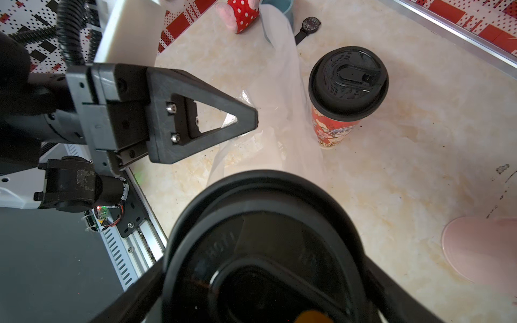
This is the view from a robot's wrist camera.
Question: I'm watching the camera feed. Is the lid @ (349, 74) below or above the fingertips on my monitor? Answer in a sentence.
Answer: In the image, the lid @ (349, 74) is above the fingertips.

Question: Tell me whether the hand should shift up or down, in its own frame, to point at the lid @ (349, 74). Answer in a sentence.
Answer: To aim directly at the lid @ (349, 74), the end effector must shift, in its own frame, up.

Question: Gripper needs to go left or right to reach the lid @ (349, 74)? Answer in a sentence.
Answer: For alignment with the lid @ (349, 74), the direction of travel is right.

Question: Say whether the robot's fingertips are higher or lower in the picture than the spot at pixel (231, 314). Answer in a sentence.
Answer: The robot's fingertips are higher in the picture.

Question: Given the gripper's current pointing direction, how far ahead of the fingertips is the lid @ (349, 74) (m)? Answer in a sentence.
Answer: The along-axis distance from the fingertips to the lid @ (349, 74) works out to 0.163 m.

